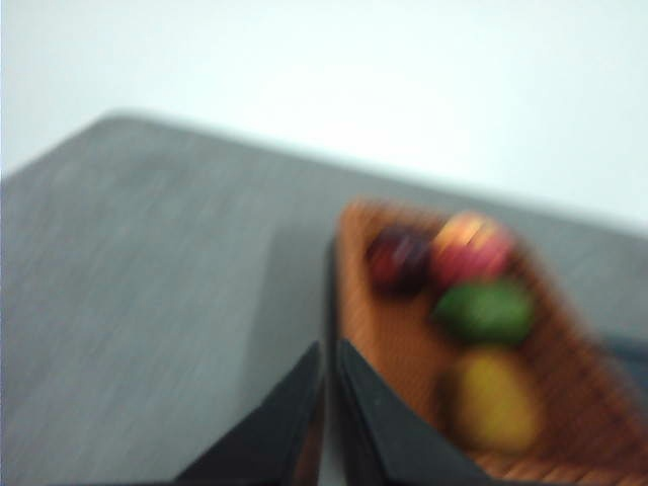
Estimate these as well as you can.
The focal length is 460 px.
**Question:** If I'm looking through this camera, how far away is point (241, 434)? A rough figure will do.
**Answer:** approx. 79 millimetres

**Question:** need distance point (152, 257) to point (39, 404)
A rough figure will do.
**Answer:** approx. 173 millimetres

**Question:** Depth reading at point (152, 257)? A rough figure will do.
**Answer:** approx. 418 millimetres

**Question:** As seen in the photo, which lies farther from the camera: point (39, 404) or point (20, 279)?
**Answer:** point (20, 279)

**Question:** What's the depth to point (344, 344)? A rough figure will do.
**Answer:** approx. 118 millimetres

